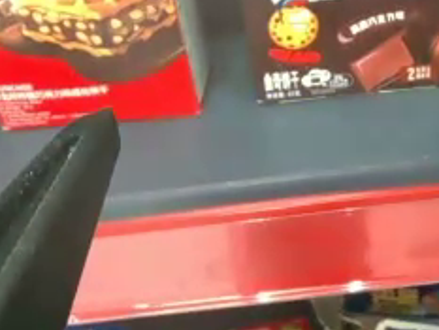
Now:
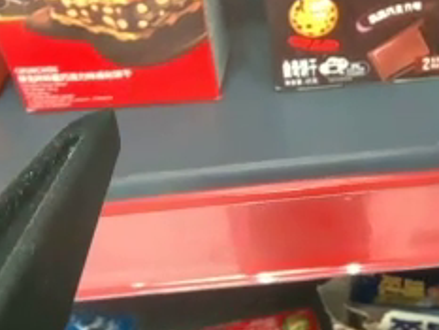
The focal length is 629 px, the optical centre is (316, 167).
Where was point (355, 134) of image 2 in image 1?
[338, 149]
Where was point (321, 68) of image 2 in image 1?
[303, 81]
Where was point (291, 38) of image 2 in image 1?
[271, 51]
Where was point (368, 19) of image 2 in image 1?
[349, 30]
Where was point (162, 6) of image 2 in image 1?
[137, 21]
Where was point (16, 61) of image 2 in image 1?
out of view
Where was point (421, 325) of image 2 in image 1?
out of view
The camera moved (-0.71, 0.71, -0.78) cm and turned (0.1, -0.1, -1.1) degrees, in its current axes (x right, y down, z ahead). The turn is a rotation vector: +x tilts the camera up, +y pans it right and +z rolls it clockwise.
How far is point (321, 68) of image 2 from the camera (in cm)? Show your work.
Match in image 1: (303, 81)
Lens distortion: small
With the camera's turn undone = (303, 81) rotated by (-0.1, 0.1, 1.1) degrees = (306, 82)
Parallax in x = 306 - 321 = -15 px
Pixels from centre = 306 - 316 = -10 px
Depth = (focal length * move right - pixels from centre * move ahead) / parallax = (629 * (-0.71) - (-10) * (-0.78)) / (-15) = (-446.59 - 7.8) / (-15) = -454.39 / (-15) = 30.3 cm
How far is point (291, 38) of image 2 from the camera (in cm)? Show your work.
Match in image 1: (271, 51)
Lens distortion: small
With the camera's turn undone = (271, 51) rotated by (-0.1, 0.1, 1.1) degrees = (274, 51)
Parallax in x = 274 - 291 = -17 px
Pixels from centre = 274 - 316 = -42 px
Depth = (focal length * move right - pixels from centre * move ahead) / parallax = (629 * (-0.71) - (-42) * (-0.78)) / (-17) = (-446.59 - 32.76) / (-17) = -479.35 / (-17) = 28.2 cm
